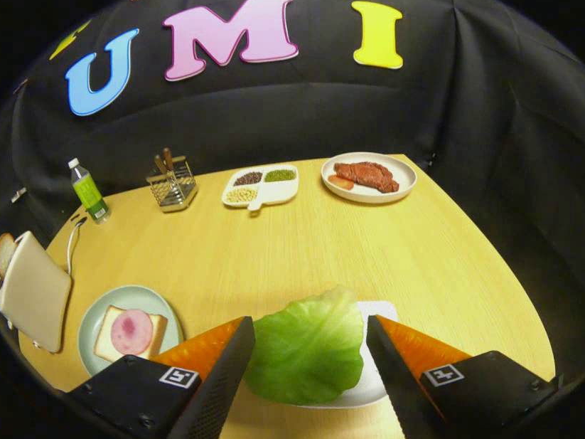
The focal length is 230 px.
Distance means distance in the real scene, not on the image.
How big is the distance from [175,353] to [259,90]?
663mm

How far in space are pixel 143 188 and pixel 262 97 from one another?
1.666 feet

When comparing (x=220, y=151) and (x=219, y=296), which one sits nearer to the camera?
(x=219, y=296)

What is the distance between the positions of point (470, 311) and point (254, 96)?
704mm

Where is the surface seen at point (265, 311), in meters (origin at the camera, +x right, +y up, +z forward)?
(-0.035, -0.127, 0.261)

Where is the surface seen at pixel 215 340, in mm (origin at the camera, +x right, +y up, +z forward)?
(-44, -75, 108)

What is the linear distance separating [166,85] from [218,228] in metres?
0.52

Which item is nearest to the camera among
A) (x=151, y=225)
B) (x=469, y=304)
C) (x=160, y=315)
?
(x=469, y=304)

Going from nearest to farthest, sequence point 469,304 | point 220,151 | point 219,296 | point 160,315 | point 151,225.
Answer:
point 469,304 < point 160,315 < point 219,296 < point 151,225 < point 220,151

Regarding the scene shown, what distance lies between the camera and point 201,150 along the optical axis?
0.64m

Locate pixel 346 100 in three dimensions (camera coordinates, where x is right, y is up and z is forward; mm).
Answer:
(146, 396, 580)

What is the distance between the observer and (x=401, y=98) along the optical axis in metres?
0.57

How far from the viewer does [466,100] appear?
49.9cm

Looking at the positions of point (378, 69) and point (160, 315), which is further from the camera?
point (378, 69)

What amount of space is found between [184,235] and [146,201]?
0.29m

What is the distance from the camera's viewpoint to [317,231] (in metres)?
0.38

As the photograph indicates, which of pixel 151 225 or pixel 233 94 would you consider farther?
pixel 233 94

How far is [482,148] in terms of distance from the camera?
52.0cm

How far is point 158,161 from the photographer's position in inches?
14.77

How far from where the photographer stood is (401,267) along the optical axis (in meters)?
0.29

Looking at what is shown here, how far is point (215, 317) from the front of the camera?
0.850 feet

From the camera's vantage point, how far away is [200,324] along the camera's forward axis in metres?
0.25

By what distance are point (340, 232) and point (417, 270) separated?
14.2 centimetres
